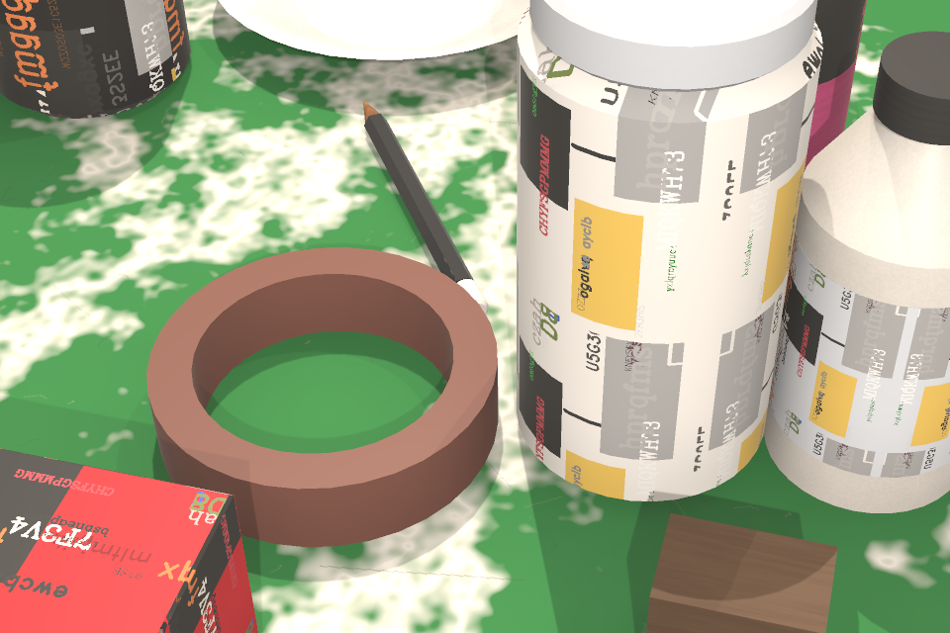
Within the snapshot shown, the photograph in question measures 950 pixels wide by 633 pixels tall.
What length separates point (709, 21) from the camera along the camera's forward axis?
1.124ft

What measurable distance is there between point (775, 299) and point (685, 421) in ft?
0.132

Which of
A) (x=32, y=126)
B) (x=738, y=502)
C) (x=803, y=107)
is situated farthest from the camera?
(x=32, y=126)

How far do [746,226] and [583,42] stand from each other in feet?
0.206

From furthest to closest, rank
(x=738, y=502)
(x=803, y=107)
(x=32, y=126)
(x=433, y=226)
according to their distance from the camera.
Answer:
(x=32, y=126), (x=433, y=226), (x=738, y=502), (x=803, y=107)

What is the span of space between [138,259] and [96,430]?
8.0 centimetres

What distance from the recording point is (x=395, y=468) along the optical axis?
16.53 inches

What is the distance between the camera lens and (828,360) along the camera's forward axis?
409 mm

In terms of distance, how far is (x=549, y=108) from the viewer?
14.33 inches

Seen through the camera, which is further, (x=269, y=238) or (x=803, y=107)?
(x=269, y=238)

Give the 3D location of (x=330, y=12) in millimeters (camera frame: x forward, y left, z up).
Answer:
(635, 59, 124)

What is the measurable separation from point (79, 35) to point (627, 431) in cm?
26.6

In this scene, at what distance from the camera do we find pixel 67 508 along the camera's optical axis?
1.167 feet

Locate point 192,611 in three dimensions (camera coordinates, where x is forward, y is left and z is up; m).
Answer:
(0.345, 0.063, -0.065)

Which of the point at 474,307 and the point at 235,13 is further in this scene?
the point at 235,13

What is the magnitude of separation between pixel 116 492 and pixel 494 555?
114 mm

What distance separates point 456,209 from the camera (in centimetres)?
54.3

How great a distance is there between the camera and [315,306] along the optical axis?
0.489 meters

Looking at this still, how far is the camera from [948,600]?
1.357 feet

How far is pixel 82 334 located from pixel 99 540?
161 millimetres

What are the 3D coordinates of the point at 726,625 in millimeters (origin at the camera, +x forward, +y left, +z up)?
(369, -60, -73)

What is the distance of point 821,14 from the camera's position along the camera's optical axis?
415mm
